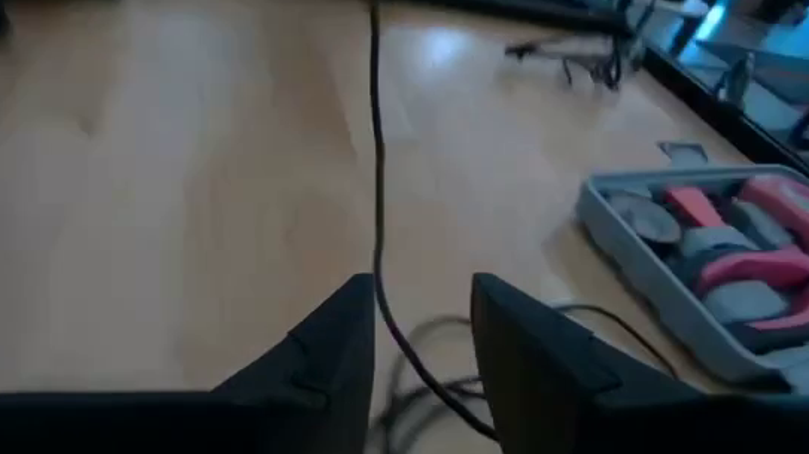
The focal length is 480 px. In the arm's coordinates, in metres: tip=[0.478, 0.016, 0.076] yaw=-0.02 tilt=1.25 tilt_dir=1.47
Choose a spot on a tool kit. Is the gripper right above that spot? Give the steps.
Tool kit: at (723, 238)
Spot straight below the gripper: (357, 442)
Gap right in the image ≈ 0.192 m
Gap up in the image ≈ 0.116 m
Image right, in the arm's axes = (cos(yaw), sin(yaw)) = (cos(-0.02), sin(-0.02)) = (1.000, -0.020)
Image up, in the arm's axes = (-sin(yaw), cos(yaw)) = (0.020, 1.000)
Move = gap right * image right + gap up * image up = 0.192 * (1.000, -0.020) + 0.116 * (0.020, 1.000) = (0.194, 0.112) m
Goal = tip + move = (0.478, 0.016) + (0.194, 0.112) = (0.672, 0.128) m
Distance to move = sqrt(0.194^2 + 0.112^2) = 0.224 m
Lined up (within 0.02 m)? 0.224 >= 0.02, so no
